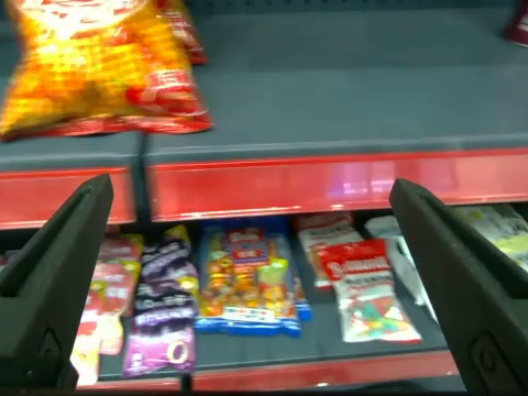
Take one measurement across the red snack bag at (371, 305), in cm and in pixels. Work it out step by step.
True size: about 16.4 cm
Endpoints: (353, 243), (382, 339)
Size in the image = sqrt((382 - 353)^2 + (339 - 243)^2) = 100 px
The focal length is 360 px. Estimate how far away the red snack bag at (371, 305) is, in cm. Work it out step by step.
Distance from the camera = focal length * true size / size in the image = 360 * 16.4 / 100 = 59.0 cm
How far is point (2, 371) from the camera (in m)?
0.064
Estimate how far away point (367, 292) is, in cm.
58.6
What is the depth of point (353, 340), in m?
0.548
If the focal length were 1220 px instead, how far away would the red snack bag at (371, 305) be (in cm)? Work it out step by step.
Distance from the camera = focal length * true size / size in the image = 1220 * 16.4 / 100 = 200.1 cm
